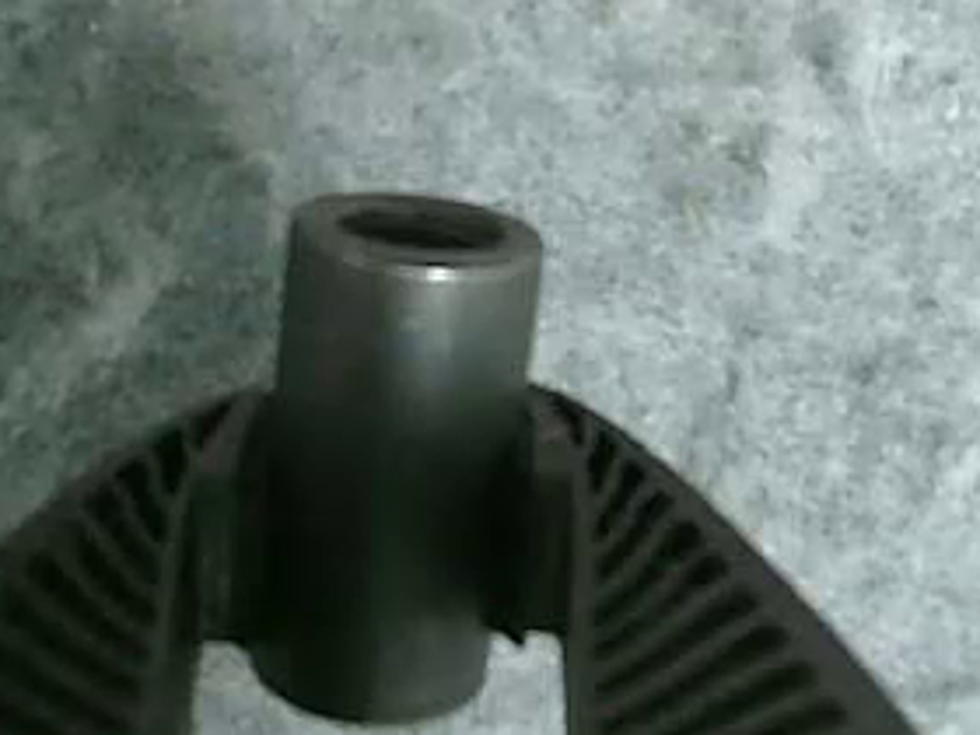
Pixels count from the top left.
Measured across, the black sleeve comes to 2.1 cm.
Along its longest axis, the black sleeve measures 3.8 cm.
